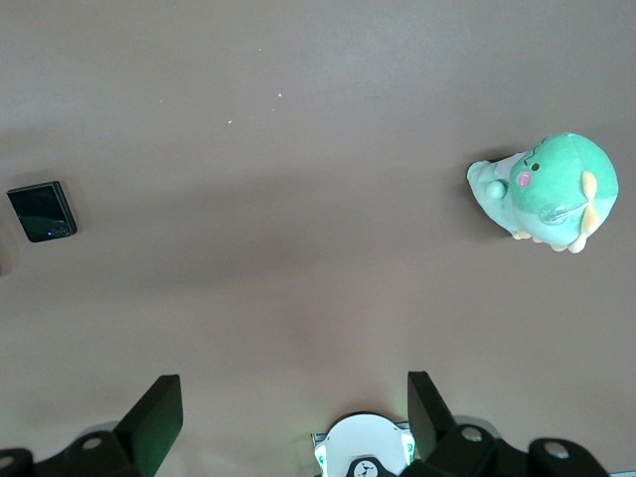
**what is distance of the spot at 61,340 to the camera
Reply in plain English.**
Around 65.6 cm.

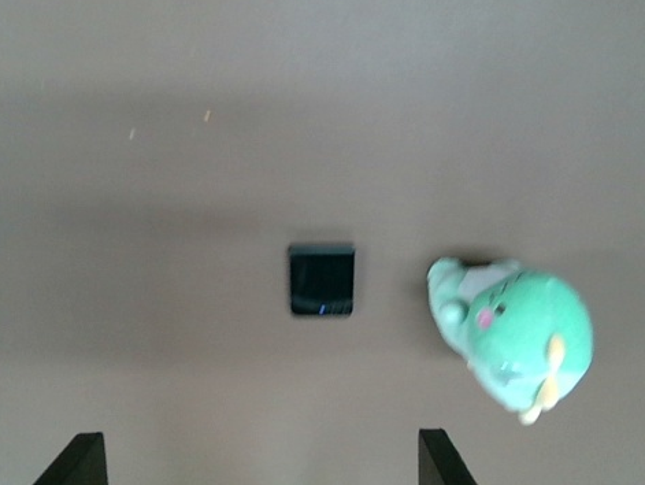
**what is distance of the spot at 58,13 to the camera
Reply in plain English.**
Around 49.7 cm.

